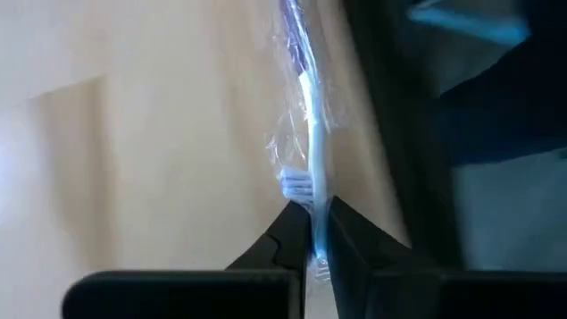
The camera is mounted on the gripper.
Prompt: Is pixel 282,152 more distant from the camera than 5 cm? Reply YES or NO.
Response: YES

Prompt: Checking: how far is pixel 78,129 from my camera right now? Use centimetres. Digits only.
Response: 11.6

Prompt: How far from the camera would you say pixel 60,104 is? Use centimetres. Digits only.
Response: 11.7

Prompt: From where this photo was taken, how far away is pixel 421,183? Use centimetres. Digits only.
Response: 10.4

